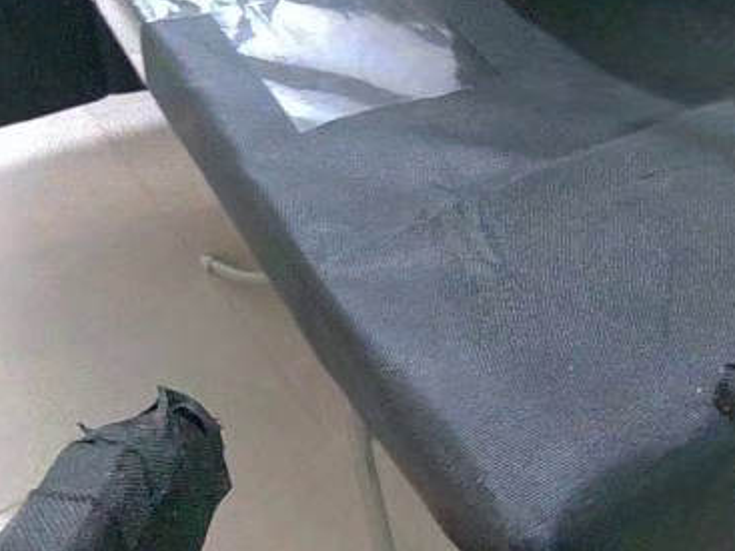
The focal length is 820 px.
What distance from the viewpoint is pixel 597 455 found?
138 mm

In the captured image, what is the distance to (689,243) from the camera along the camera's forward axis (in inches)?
7.05

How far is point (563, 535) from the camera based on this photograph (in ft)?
0.42

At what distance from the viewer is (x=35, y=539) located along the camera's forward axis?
6.9cm

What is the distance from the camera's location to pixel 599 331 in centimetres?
16.0

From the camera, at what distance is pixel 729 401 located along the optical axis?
0.344 feet

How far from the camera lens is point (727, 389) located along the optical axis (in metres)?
0.11

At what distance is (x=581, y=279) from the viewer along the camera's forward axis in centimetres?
17.0

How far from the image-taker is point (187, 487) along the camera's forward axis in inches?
3.49

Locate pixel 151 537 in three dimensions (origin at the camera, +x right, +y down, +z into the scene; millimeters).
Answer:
(-21, 26, 78)

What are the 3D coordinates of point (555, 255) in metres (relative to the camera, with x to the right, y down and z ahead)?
(0.041, -0.004, 0.175)

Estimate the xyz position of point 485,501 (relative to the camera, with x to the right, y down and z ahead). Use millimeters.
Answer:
(20, 38, 134)
